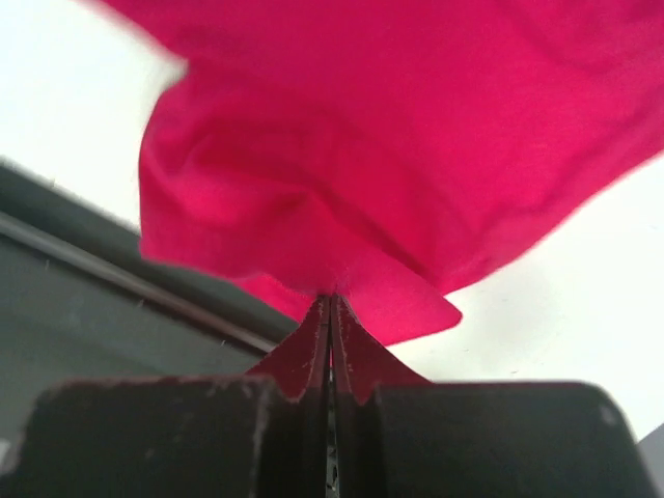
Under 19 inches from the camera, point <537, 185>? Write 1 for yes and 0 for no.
1
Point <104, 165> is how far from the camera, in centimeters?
Around 19 centimeters.
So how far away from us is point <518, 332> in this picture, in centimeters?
About 30 centimeters from the camera.
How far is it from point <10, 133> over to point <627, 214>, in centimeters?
Just about 35 centimeters.
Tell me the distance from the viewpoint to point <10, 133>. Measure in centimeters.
Maybe 17 centimeters.
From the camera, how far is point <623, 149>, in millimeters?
Approximately 232 millimeters.
